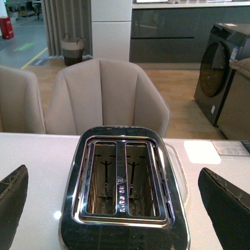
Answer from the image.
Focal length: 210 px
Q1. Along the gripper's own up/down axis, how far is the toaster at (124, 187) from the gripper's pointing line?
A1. Down by 0.141 meters.

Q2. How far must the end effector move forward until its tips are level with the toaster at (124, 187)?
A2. 0.126 meters.

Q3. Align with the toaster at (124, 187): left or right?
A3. Right.

